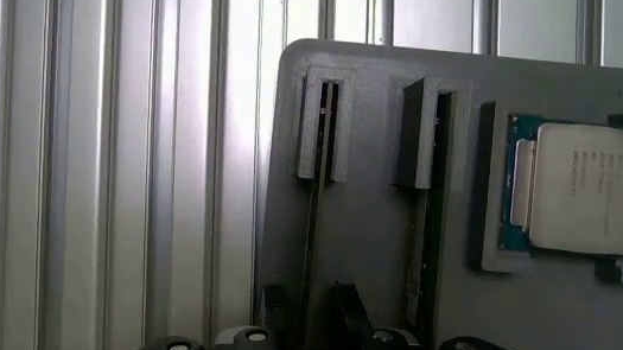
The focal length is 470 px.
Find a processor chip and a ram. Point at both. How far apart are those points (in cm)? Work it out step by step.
Processor chip: pixel (586, 185), depth ≈ 15.2 cm
Ram: pixel (311, 226), depth ≈ 16.1 cm
Gap in the image plane ≈ 9.1 cm
Depth gap = 16.1 − 15.2 = 0.9 cm
Total distance = √(gap in the image plane² + depth gap²) = √(9.1² + 0.9²) = 9.1 cm
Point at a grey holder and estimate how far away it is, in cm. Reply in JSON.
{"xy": [367, 226], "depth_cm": 16.6}
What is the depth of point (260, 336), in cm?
11.1
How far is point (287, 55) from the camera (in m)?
0.169
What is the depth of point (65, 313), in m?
0.173
